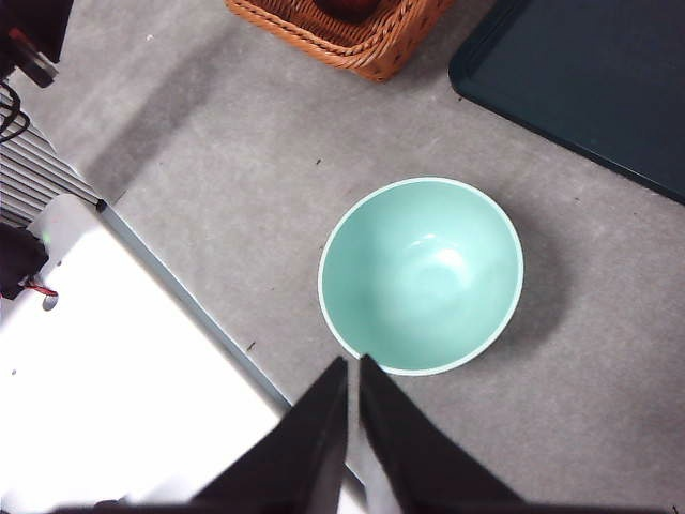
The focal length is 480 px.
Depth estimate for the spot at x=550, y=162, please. 32.7 cm
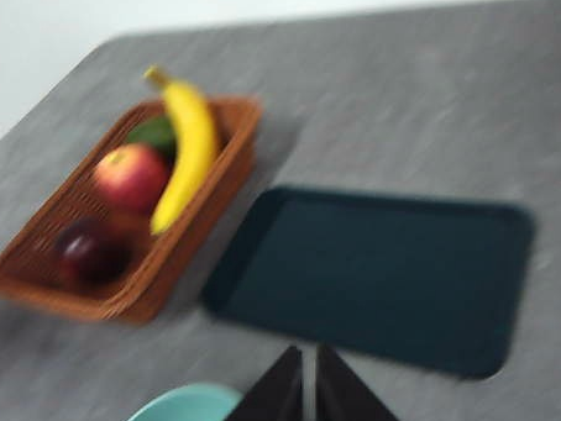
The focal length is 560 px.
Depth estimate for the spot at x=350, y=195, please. 53.0 cm
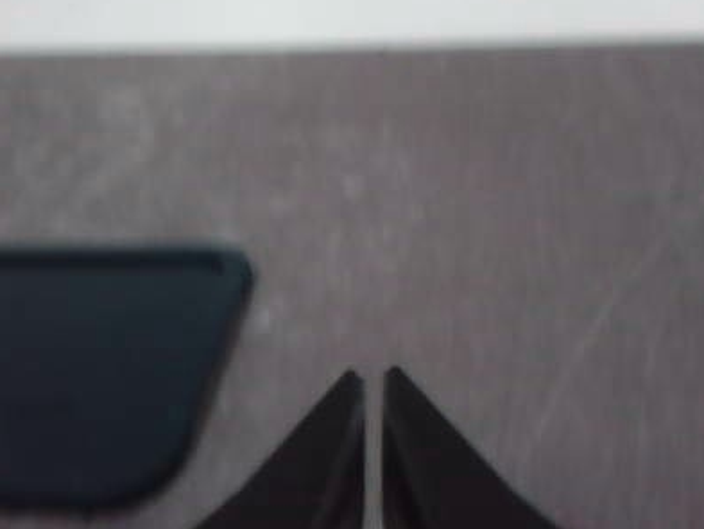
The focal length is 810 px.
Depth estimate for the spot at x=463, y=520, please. 8.1 cm
